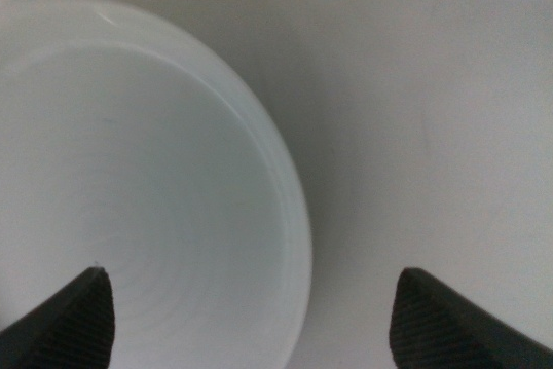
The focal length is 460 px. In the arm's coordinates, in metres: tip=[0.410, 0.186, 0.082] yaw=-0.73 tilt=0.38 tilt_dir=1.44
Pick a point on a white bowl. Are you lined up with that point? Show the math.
White bowl: at (103, 174)
Spot straight below the gripper: (277, 260)
Error right in the picture ≈ -0.074 m
Error up in the picture ≈ 0.035 m
Picture right, in the arm's axes = (cos(yaw), sin(yaw)) = (cos(-0.73), sin(-0.73)) = (0.745, -0.667)
Picture up, in the arm's axes = (-sin(yaw), cos(yaw)) = (0.667, 0.745)
Move = error right * picture right + error up * picture up = -0.074 * (0.745, -0.667) + 0.035 * (0.667, 0.745) = (-0.032, 0.075) m
New position = tip + move = (0.410, 0.186) + (-0.032, 0.075) = (0.378, 0.261) m
Distance to move = sqrt((-0.032)^2 + 0.075^2) = 0.082 m
Lined up (within 0.02 m)? 0.082 >= 0.02, so no
